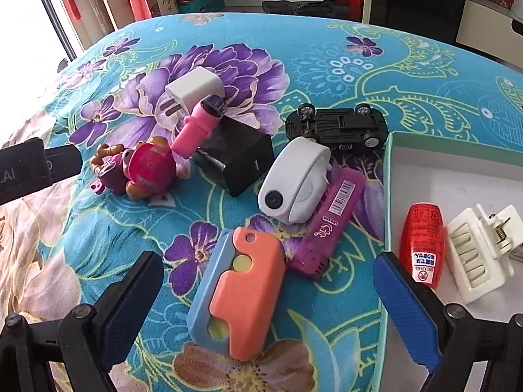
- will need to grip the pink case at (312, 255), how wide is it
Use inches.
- About 0.8 inches.
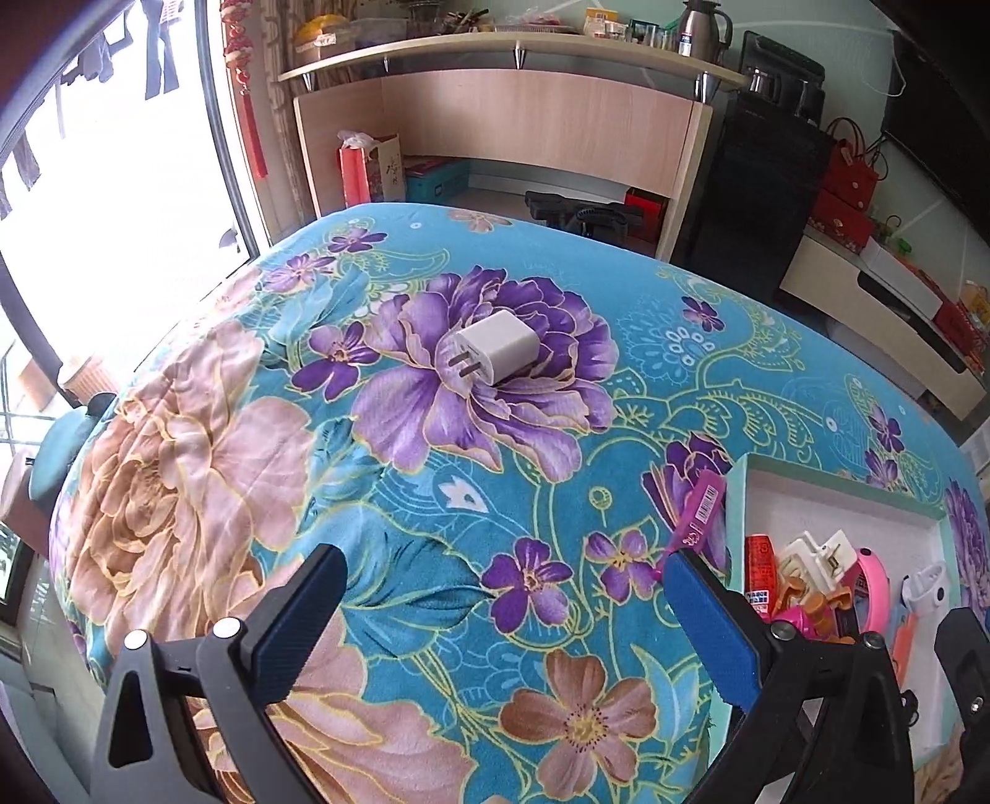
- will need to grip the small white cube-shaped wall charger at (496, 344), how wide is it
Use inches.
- About 1.9 inches.
